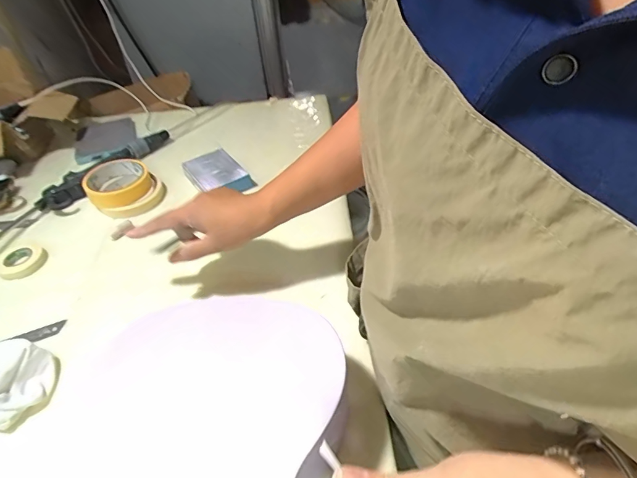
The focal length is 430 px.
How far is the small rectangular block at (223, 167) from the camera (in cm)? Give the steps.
Edge pixels: (184, 173), (248, 173)
Actual span: about 9.6 cm
Apparent span = 248 - 184 = 64 px
Depth = focal length * actual span / apparent span = 430 * 9.6 / 64 = 64.5 cm
